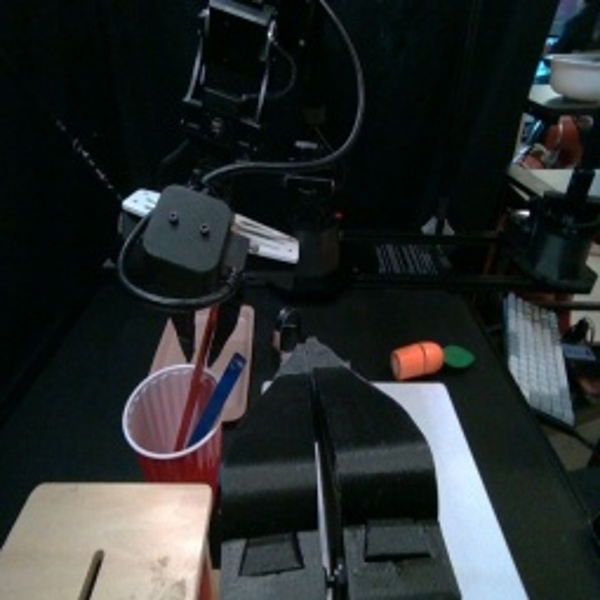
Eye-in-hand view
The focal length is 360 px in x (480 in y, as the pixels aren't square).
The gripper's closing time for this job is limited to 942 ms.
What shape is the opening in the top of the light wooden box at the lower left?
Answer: It is a long, narrow slot with a rounded end.
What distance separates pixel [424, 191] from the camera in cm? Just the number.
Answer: 91.4
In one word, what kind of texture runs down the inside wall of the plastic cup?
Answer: Ridged
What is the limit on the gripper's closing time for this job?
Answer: The gripper's closing time is limited to 942 ms.
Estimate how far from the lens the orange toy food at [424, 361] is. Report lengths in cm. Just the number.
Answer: 56.7
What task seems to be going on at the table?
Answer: A robot arm seems to be putting a stick-like item into a cup or taking it out.
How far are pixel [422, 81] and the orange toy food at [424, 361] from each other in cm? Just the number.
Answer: 51.3
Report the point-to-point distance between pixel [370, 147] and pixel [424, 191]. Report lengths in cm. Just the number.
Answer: 16.8
